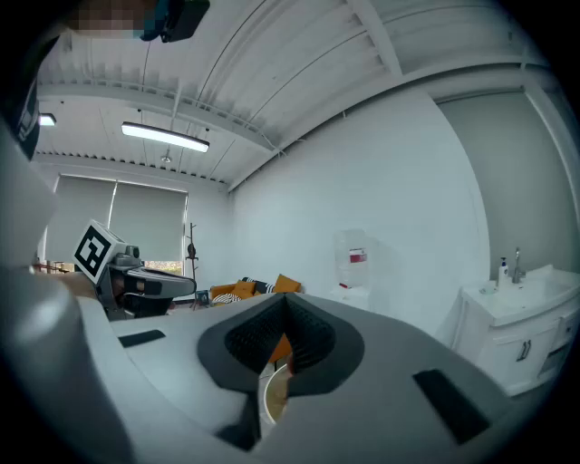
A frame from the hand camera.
Of the surface at [384, 128] and the surface at [323, 141], the shallower in depth is the surface at [384, 128].
Of the surface at [165, 230] and the surface at [299, 130], the one nearer the lens is the surface at [299, 130].
Out of the surface at [273, 197] and the surface at [312, 279], closest to the camera is the surface at [312, 279].
Seen from the camera, the surface at [220, 236] lies at a depth of 3.10 meters.
The distance of the surface at [323, 141] from the surface at [299, 130] is about 0.39 meters.
